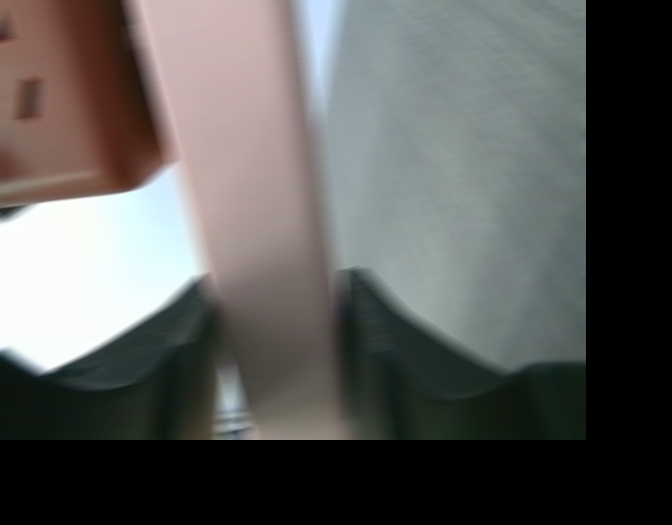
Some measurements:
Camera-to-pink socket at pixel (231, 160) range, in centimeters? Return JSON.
{"result_cm": 10.1}
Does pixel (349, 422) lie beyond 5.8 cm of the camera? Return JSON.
{"result": true}
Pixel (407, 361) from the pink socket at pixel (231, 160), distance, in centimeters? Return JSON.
{"result_cm": 5.0}
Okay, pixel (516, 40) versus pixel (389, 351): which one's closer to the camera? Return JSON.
{"result": "pixel (389, 351)"}
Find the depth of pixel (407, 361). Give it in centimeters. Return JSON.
{"result_cm": 7.7}
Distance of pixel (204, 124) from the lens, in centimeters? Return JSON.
{"result_cm": 9.8}
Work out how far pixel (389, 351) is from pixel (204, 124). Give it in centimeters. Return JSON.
{"result_cm": 5.3}
